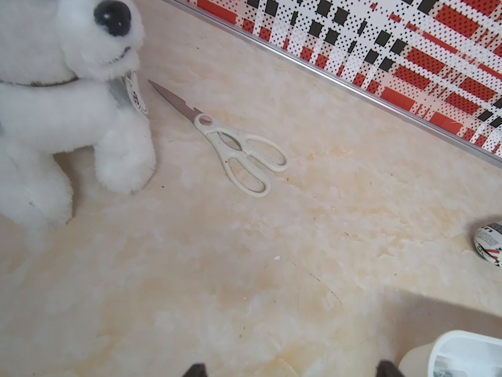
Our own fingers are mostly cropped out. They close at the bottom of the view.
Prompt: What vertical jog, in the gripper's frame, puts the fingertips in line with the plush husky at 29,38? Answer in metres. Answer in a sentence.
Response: The TCP, moving up or down in the gripper's frame to center on the plush husky at 29,38, needs to go 0.099 metres up.

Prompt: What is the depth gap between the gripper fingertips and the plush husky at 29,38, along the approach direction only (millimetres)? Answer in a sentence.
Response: Projected onto the approach axis, the distance from the fingertips to the plush husky at 29,38 comes to 104 millimetres.

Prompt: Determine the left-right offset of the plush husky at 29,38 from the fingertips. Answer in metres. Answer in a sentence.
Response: Seen from the wrist camera, the plush husky at 29,38 is offset from the fingertips by 0.133 metres to the left.

